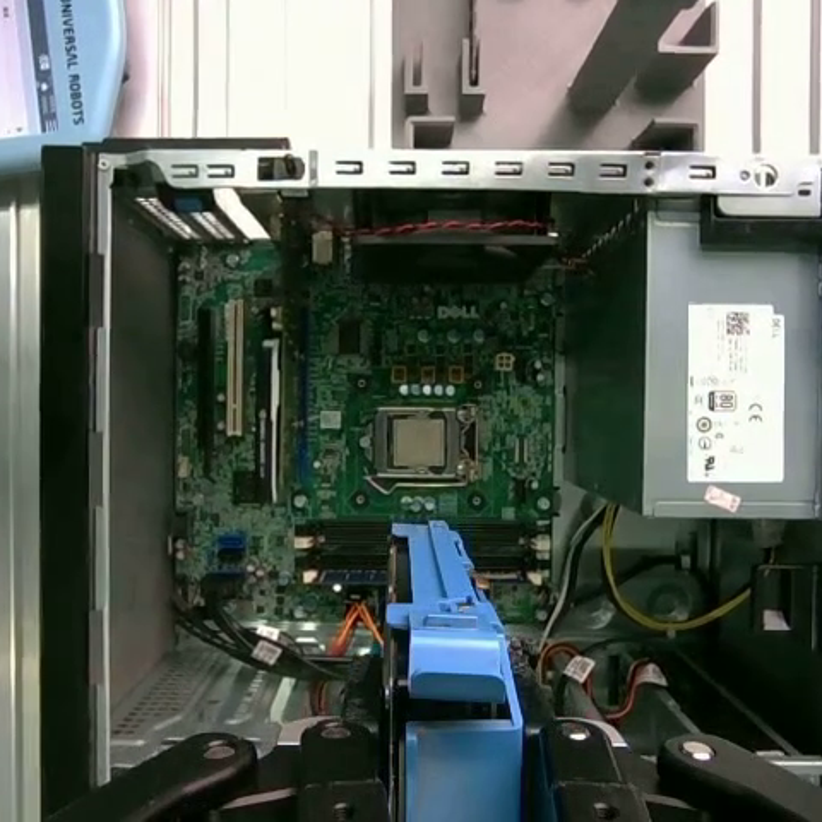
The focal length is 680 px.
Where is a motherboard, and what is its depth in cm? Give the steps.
Location: (353, 403)
Endpoints: (178, 427), (553, 429)
Span in pixels = sqrt((553 - 178)^2 + (429 - 427)^2) = 375 px
Physical span ≈ 24.1 cm
Depth = focal length * physical span / span in pixels = 680 * 24.1 / 375 = 43.7 cm
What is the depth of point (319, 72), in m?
0.45
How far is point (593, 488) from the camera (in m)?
0.38
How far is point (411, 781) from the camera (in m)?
0.12
